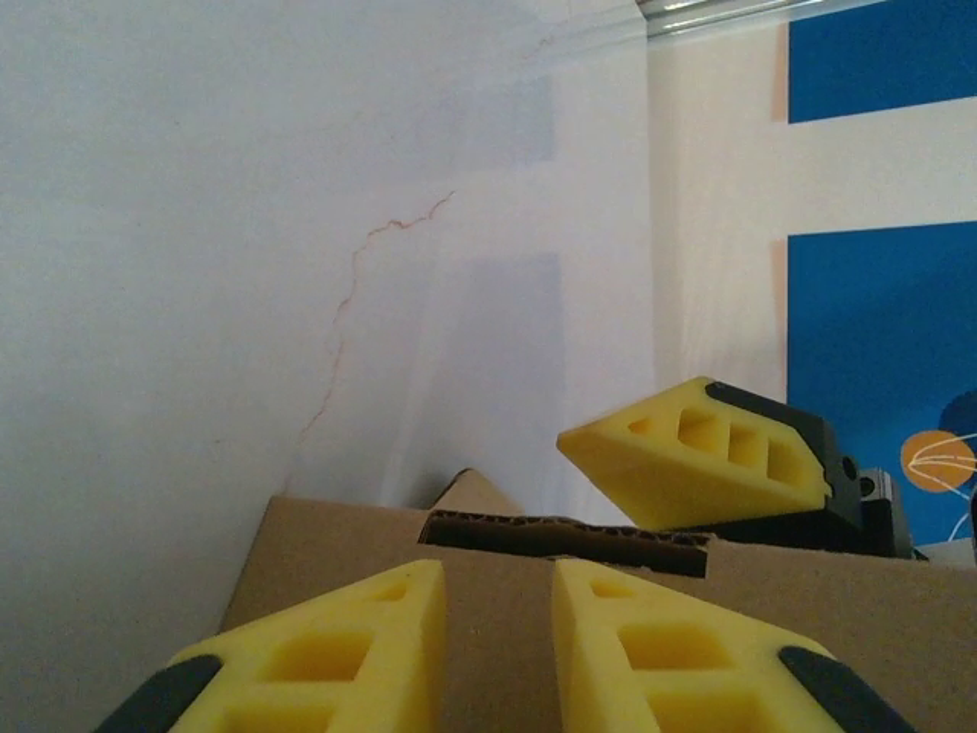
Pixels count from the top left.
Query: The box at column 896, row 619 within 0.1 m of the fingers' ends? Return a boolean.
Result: True
